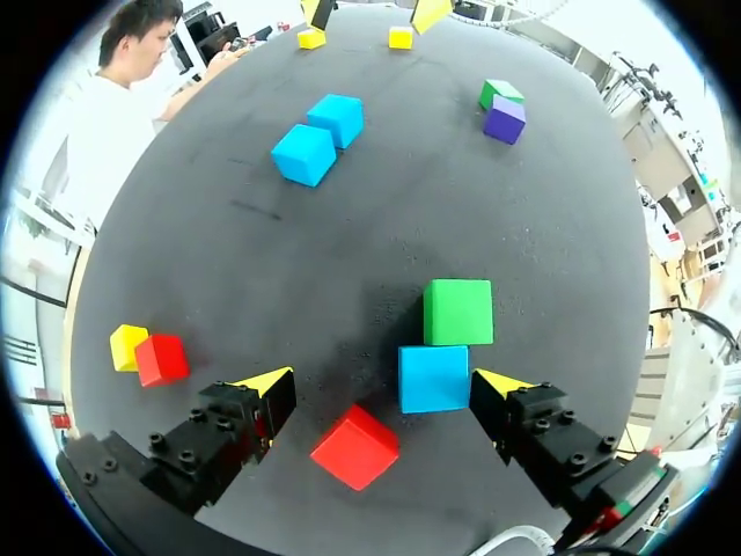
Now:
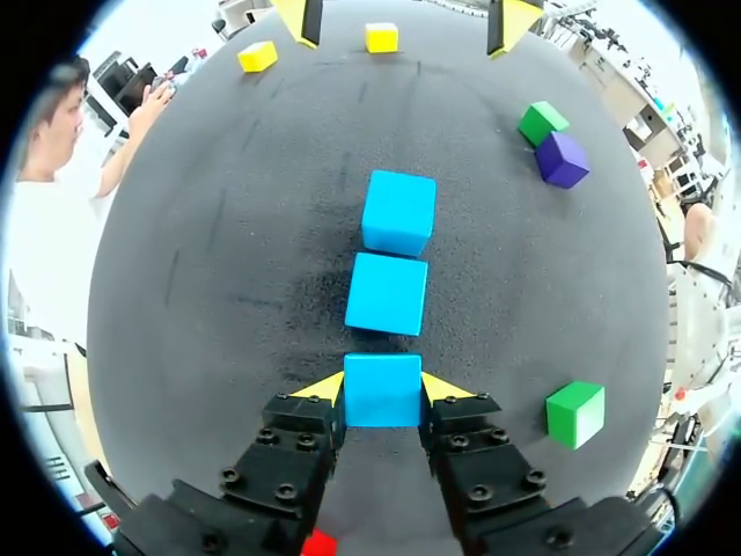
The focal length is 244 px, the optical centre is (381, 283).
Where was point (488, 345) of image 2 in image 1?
[371, 212]
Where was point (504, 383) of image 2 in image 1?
[377, 249]
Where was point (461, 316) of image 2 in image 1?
[357, 187]
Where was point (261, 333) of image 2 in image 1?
[234, 178]
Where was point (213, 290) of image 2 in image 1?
[222, 156]
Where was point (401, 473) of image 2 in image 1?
[262, 299]
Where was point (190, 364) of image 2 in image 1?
[184, 196]
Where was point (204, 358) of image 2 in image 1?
[194, 192]
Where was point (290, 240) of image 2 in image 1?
[276, 134]
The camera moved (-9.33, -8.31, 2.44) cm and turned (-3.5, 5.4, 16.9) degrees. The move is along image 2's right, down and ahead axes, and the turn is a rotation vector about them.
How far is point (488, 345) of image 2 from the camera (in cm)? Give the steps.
Match in image 1: (371, 212)
Lens distortion: too large to triangulate
Depth ≈ 12.3 cm
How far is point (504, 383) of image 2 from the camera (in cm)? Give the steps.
Match in image 1: (377, 249)
Lens distortion: too large to triangulate
Depth ≈ 11.9 cm
